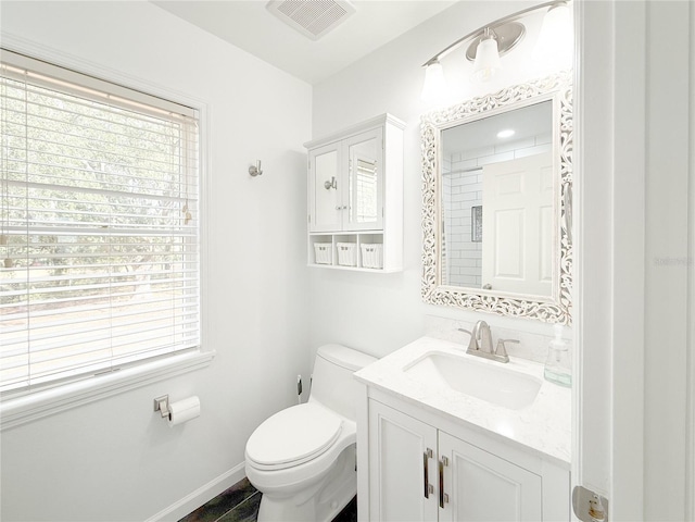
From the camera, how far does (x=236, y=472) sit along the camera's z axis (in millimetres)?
1701

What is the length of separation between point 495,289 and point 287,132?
5.15ft

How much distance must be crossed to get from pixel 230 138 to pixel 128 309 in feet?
3.34

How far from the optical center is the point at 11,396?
1.09 m

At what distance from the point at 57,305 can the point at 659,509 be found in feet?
5.73

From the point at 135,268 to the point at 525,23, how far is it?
197 cm

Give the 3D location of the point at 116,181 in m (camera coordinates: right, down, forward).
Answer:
(-1.02, -0.35, 1.31)

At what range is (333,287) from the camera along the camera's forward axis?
1978 millimetres

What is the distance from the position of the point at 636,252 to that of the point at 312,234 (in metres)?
1.63

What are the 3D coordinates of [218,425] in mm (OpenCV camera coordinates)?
(-714, 913, 1641)

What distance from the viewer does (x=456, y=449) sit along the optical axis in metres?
0.89

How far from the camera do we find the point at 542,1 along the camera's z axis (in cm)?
118

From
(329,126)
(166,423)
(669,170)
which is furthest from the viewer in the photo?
(329,126)

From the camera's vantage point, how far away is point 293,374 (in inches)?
80.1

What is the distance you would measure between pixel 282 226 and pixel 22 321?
4.05ft

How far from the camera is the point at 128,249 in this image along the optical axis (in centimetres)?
135

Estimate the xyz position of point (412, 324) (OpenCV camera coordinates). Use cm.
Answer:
(34, 34, 158)

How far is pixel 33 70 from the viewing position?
111 centimetres

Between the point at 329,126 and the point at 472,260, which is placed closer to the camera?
the point at 472,260

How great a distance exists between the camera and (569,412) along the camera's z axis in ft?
2.91

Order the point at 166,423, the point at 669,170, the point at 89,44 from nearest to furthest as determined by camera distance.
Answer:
the point at 669,170 → the point at 89,44 → the point at 166,423

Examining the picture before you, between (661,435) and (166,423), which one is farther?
(166,423)

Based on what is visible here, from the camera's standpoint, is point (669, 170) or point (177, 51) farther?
point (177, 51)
